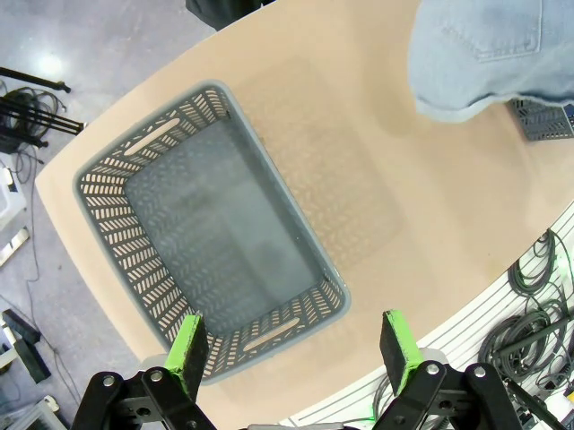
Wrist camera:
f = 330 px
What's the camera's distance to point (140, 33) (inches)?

50 in.

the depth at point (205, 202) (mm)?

457 mm.

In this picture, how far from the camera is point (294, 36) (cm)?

45 cm.

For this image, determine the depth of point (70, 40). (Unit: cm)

126 cm.

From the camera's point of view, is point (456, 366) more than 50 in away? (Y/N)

N.

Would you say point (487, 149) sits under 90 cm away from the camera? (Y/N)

Y.

